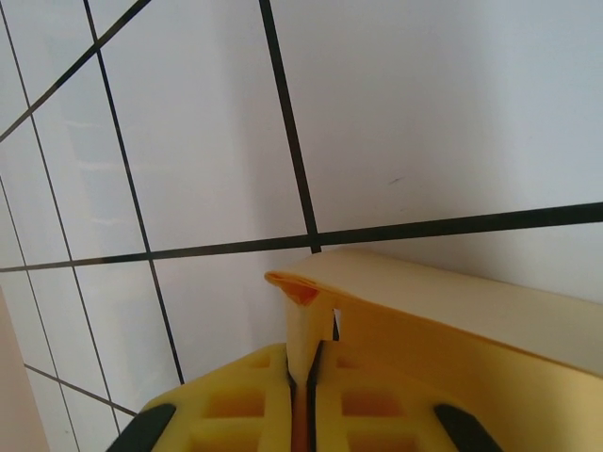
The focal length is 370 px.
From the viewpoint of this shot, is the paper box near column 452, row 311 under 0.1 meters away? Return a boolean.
true
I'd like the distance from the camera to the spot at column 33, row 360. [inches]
13.9 inches or so.
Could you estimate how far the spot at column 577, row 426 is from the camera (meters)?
Somewhere near 0.078 meters.
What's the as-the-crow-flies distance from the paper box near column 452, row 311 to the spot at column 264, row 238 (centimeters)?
I get 7.0 centimeters.
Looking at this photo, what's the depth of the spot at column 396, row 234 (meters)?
Approximately 0.099 meters.
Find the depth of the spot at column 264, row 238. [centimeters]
Somewhere near 12.9 centimeters.
